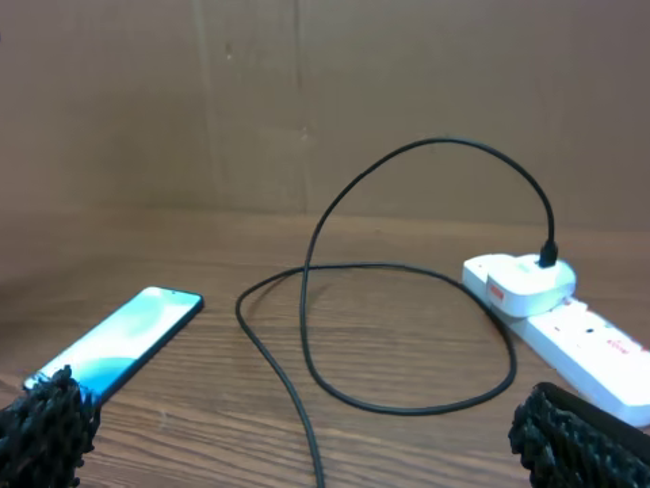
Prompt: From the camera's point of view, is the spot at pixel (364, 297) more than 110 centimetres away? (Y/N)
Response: N.

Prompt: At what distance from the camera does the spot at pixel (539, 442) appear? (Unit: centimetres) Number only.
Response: 9.1

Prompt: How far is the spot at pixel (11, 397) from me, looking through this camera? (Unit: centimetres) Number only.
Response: 34.6

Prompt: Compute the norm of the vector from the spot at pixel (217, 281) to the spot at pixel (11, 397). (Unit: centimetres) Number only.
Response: 21.5

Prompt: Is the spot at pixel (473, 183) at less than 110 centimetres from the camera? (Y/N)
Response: Y.

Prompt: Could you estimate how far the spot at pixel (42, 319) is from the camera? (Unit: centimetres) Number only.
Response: 44.0

